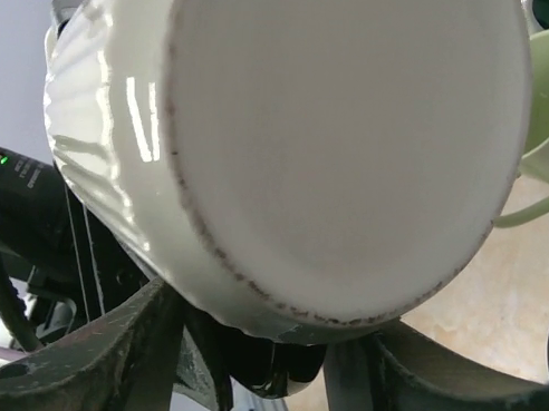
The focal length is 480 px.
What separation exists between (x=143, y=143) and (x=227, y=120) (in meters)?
0.012

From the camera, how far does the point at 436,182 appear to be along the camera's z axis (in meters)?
0.078

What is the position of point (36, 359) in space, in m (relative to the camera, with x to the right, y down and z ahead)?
(-0.040, 0.026, 0.080)

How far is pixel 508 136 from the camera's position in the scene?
8.2 centimetres

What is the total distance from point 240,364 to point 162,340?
0.032 m

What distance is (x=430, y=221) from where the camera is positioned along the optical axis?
7.8 cm

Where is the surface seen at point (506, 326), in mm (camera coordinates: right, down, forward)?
(178, 94, 373)

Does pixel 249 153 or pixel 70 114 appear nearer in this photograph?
pixel 249 153

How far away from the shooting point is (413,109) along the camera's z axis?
0.076m

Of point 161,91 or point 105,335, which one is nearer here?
point 161,91

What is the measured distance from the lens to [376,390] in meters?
0.083

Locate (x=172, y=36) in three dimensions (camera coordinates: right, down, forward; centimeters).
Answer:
(-1.3, -2.2, 6.3)

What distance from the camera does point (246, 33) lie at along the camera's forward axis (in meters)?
0.067

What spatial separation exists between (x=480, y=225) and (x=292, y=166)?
0.036m

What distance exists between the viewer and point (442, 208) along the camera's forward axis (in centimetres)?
7.9

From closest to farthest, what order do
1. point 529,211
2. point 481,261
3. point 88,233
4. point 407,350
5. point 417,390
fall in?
point 417,390 → point 407,350 → point 88,233 → point 529,211 → point 481,261

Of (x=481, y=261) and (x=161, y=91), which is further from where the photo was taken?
(x=481, y=261)

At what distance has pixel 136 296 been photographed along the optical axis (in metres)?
0.115

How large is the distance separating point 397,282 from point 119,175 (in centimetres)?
4.6

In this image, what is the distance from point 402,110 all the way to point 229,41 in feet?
0.093

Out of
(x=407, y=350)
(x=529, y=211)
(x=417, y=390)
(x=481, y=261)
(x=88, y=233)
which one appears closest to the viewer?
(x=417, y=390)

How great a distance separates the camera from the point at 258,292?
6.8 centimetres
